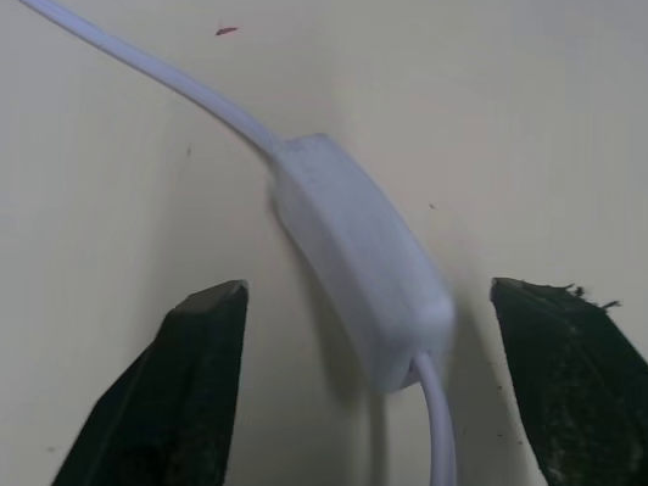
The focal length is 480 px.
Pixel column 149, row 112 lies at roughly 140 mm from the camera.
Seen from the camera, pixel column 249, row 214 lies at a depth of 126 mm.
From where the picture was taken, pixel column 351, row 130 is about 139 mm away.
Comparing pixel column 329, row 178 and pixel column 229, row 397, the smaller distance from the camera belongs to pixel column 229, row 397.
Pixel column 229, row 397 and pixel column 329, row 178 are 50 mm apart.
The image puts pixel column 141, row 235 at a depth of 123 mm.
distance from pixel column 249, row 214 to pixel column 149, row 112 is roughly 45 mm
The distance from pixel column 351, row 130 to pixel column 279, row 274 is 49 mm.
